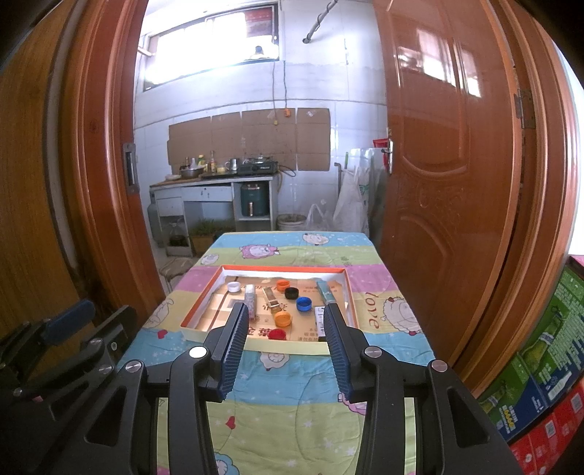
Estimate depth: the blue cap located at (304, 303).
17.1 inches.
need distance the wooden door located at (449, 183) to the point at (269, 323)
26.3 inches.
how far away is the blue cap located at (304, 303) from the red cap located at (276, 333)
3.9 inches.
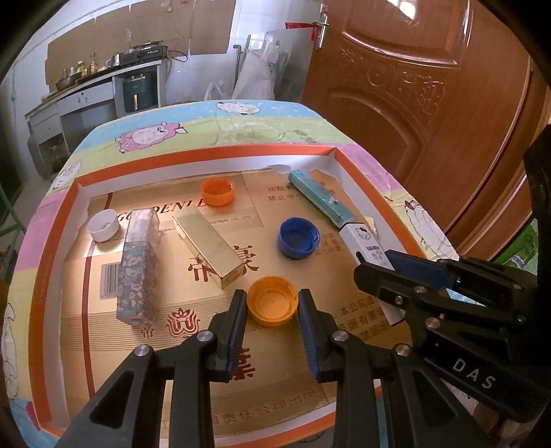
Estimate depth: the point at (158, 132).
10.7 inches.
need distance the cap located at (273, 300) to the point at (158, 132)
12.5 inches.
how far away is the point at (182, 193) from the point at (416, 116)
22.9 inches.
